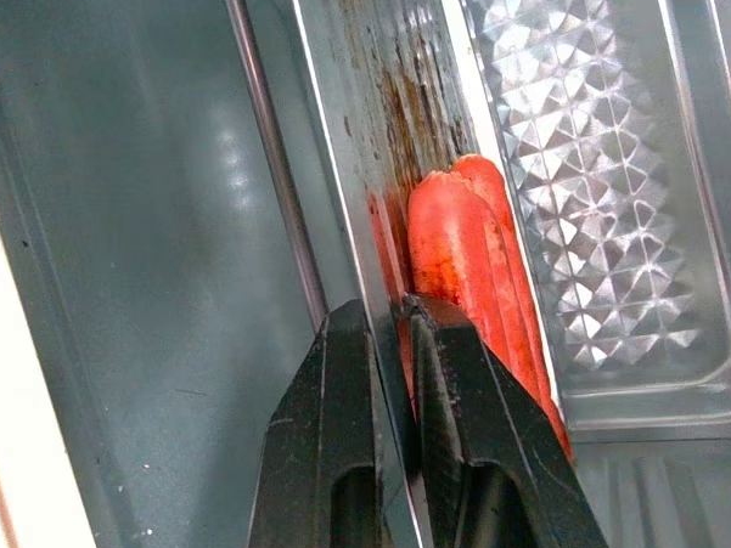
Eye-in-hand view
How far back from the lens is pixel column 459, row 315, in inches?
3.3 in
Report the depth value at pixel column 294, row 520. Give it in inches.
2.1 in
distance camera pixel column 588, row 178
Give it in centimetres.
24.1 cm
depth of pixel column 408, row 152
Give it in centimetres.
13.4 cm
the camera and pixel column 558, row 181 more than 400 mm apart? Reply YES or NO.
NO
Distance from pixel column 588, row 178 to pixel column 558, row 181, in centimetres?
1.4 cm
